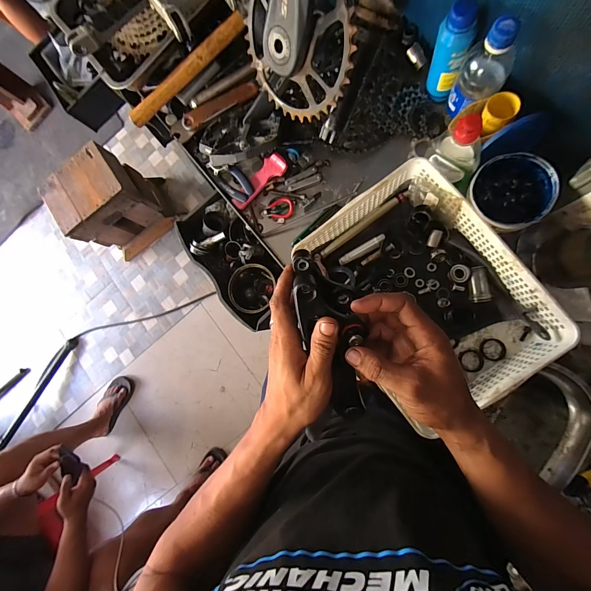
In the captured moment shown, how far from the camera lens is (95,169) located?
46.17 inches

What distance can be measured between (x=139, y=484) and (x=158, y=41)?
1.70 m

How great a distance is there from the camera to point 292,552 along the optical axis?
0.24 metres

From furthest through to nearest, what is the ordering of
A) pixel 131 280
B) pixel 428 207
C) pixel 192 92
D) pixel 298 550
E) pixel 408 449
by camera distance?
pixel 131 280 → pixel 192 92 → pixel 428 207 → pixel 408 449 → pixel 298 550

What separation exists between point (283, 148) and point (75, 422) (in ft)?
5.55

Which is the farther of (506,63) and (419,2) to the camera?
(419,2)

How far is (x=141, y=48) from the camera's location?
554mm

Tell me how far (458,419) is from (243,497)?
8.96 inches

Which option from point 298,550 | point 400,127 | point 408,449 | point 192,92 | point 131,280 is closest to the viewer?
point 298,550

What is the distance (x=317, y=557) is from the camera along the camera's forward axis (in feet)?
0.76

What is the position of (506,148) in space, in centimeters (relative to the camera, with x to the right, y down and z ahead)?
(30.4, -21.3, 44.8)

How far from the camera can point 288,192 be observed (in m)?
0.56

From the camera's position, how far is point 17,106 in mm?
1632

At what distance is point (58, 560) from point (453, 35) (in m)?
1.43

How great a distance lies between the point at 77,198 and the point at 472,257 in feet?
4.38

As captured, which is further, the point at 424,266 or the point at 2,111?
the point at 2,111

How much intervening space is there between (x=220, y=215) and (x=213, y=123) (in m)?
0.17

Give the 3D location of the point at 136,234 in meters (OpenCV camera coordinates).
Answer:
(-0.749, -0.287, 1.467)

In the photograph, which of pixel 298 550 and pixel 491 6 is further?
pixel 491 6

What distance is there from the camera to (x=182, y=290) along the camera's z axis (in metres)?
1.51

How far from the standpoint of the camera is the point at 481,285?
0.48 meters

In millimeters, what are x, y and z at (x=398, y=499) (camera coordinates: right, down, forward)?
(91, 181, 275)

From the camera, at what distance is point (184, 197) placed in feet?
5.23
